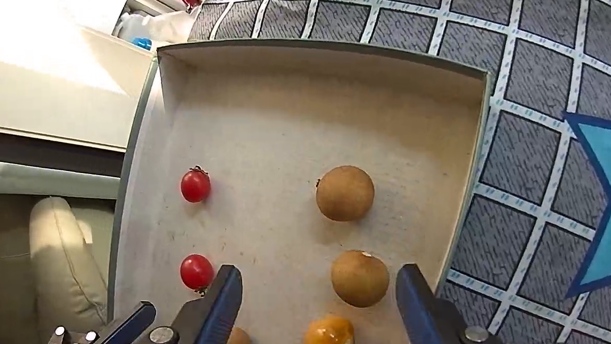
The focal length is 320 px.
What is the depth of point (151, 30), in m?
0.82
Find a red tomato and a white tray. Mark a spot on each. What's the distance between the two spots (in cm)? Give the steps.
Red tomato: at (196, 186), depth ~ 19.1 cm
White tray: at (266, 115), depth ~ 18.8 cm
Offset in the image plane ~ 6.2 cm
Depth offset = 19.1 - 18.8 = 0.3 cm
Straight-line distance = sqrt(offset in the image plane**2 + depth offset**2) = sqrt(6.2**2 + 0.3**2) = 6.2 cm
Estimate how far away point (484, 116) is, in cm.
10.8
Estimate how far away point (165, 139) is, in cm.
22.4
